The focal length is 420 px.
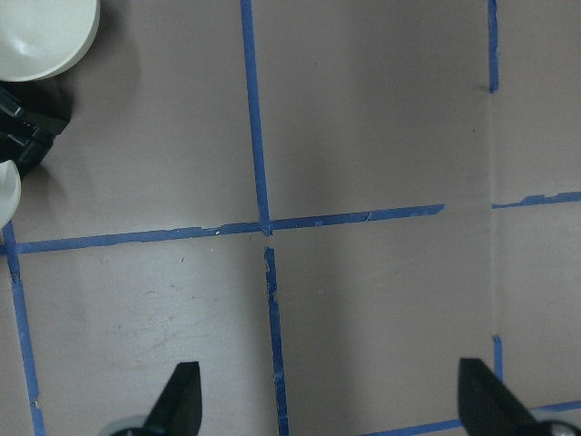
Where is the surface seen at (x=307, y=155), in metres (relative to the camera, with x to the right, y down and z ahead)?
(0.014, -0.063, 0.416)

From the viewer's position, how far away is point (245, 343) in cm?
43.0

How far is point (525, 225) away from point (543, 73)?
158 mm

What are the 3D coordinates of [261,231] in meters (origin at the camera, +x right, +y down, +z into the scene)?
(-0.031, 0.011, 0.419)

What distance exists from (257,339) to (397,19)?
1.137 feet

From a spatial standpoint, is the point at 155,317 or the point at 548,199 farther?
the point at 548,199

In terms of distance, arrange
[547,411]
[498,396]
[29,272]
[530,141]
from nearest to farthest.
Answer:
1. [498,396]
2. [29,272]
3. [530,141]
4. [547,411]

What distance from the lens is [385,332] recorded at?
444 millimetres

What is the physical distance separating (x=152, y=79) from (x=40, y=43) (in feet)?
0.332

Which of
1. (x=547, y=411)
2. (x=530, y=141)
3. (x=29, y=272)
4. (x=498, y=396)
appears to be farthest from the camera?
(x=547, y=411)

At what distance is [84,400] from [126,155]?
0.246 metres

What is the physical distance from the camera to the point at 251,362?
0.432 meters

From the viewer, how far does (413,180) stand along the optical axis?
429mm

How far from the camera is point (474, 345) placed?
1.491 feet

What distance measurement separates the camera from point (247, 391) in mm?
435

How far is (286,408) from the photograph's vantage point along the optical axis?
44.2 cm

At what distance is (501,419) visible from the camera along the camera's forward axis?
0.115 metres

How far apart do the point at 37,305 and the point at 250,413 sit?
0.774 feet

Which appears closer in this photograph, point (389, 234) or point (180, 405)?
point (180, 405)

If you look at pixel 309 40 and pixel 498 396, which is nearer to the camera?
pixel 498 396

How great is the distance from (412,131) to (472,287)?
0.580 ft

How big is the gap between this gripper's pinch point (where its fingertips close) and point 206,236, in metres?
0.274

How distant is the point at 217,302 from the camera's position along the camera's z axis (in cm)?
42.2

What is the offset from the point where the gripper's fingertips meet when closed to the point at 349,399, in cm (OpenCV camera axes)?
(4.8, 13.4, 28.8)

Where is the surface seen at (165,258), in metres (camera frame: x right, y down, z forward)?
(-0.124, 0.038, 0.411)

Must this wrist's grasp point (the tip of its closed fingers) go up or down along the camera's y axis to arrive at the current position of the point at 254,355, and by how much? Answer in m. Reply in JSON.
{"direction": "down", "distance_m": 0.082}

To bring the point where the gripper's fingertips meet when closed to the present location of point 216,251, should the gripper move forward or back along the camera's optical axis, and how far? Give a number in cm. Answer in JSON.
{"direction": "forward", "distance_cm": 25.6}
